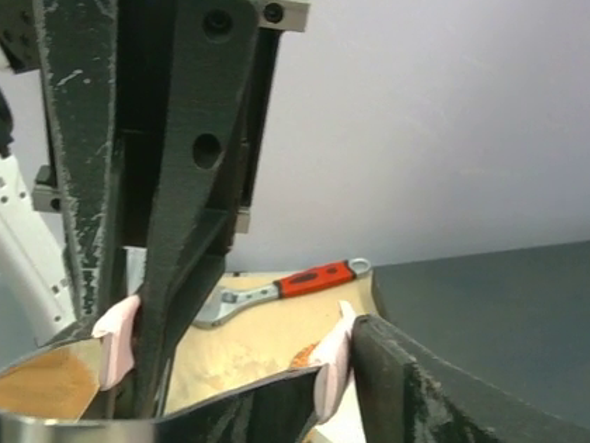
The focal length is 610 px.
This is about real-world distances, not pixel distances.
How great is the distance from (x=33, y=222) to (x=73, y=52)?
0.399m

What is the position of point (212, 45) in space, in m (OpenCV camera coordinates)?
(-0.022, -0.045, 0.159)

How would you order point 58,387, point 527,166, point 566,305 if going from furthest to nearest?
1. point 527,166
2. point 566,305
3. point 58,387

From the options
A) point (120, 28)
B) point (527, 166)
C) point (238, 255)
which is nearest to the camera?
point (120, 28)

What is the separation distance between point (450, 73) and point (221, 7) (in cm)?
60.9

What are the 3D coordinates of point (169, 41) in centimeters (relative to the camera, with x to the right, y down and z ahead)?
(-3.4, -4.8, 16.3)

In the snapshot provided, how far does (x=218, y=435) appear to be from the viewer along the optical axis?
0.326ft

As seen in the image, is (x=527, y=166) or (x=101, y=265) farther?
(x=527, y=166)

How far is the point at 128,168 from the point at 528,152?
27.64 inches

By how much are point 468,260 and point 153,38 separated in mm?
679

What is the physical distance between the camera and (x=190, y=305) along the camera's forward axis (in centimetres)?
19.1

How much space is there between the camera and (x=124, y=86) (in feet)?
0.541

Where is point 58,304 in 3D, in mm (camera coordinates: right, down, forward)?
(-216, 75, 533)

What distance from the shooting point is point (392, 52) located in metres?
0.708

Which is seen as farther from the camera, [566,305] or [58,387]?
[566,305]

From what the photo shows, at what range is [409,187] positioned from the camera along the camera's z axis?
0.813 metres

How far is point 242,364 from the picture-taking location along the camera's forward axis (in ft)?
2.371

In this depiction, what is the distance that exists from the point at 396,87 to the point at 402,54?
0.132 feet

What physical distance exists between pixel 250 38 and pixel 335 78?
1.897ft

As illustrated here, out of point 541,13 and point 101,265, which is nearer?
point 101,265

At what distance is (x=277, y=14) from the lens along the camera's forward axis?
0.596 ft

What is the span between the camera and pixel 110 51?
0.158m

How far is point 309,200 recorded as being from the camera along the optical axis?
82.2cm
